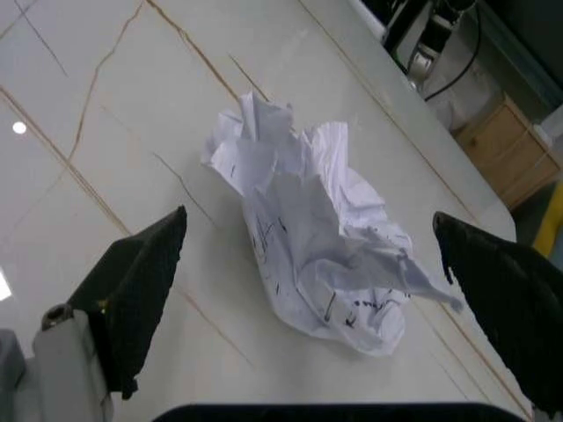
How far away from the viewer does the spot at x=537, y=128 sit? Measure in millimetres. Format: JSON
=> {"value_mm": 1449}
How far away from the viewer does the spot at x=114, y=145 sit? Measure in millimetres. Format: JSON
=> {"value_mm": 132}
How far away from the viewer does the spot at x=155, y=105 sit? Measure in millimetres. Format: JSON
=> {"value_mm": 157}
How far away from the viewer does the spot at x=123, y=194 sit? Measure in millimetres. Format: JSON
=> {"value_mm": 123}
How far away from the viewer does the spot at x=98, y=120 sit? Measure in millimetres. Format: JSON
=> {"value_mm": 134}
